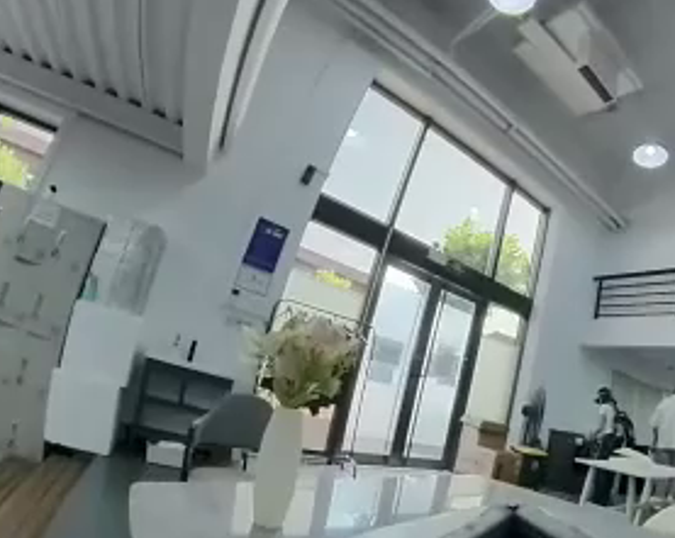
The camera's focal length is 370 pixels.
Operator: Please determine how far apart pixel (232, 534) and pixel (483, 303) are. I need it in centimetres.
Robot: The distance of pixel (232, 534) from pixel (483, 303) is about 485 cm.
Operator: What's the camera depth reading for pixel (174, 269) (centimetres)?
Robot: The depth at pixel (174, 269) is 351 cm.
Operator: Which is farther from the spot the photo was taken from, pixel (225, 488) or pixel (483, 303)?
Robot: Measured from the camera, the farther of pixel (225, 488) and pixel (483, 303) is pixel (483, 303).
Operator: Which one is deeper in the image, pixel (335, 363) or pixel (454, 227)?
Robot: Comparing how far pixel (454, 227) and pixel (335, 363) are from the camera, the farther is pixel (454, 227).
Operator: Please report the distance between the lens and pixel (232, 534). I need it in centimetres.
Robot: The camera is separated from pixel (232, 534) by 56 cm.
